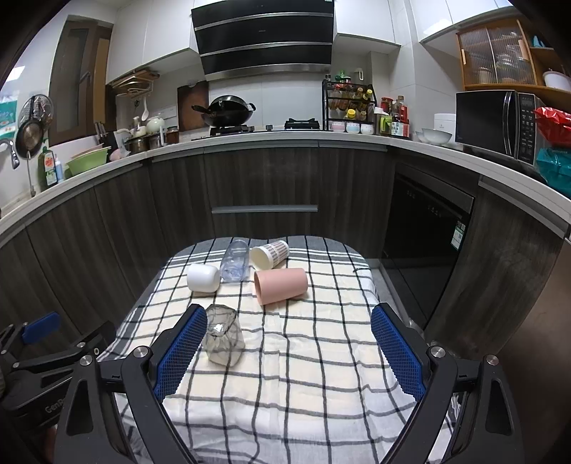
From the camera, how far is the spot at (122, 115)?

It's roughly 1134 millimetres from the lens.

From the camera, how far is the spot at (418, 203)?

It's roughly 774 millimetres from the lens.

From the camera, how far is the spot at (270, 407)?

It's roughly 259 millimetres from the lens.

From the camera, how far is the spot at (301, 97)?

It's roughly 1286 millimetres from the lens.

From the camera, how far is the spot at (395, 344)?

It's roughly 82 millimetres from the lens.

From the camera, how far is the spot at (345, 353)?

It's roughly 344 millimetres from the lens.

